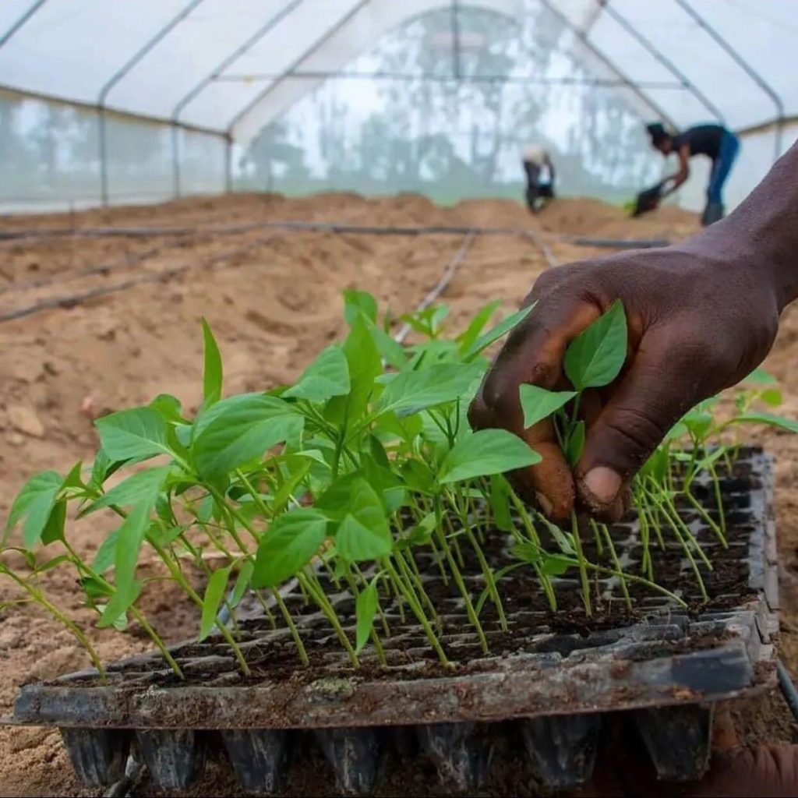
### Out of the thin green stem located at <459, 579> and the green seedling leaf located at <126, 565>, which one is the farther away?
Of the thin green stem located at <459, 579> and the green seedling leaf located at <126, 565>, the camera is farther from the thin green stem.

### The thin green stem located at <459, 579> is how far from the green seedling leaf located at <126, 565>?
The direct distance between the green seedling leaf located at <126, 565> and the thin green stem located at <459, 579> works out to 16.5 centimetres.

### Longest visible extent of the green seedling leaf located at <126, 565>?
The actual length of the green seedling leaf located at <126, 565> is close to 4.6 centimetres.

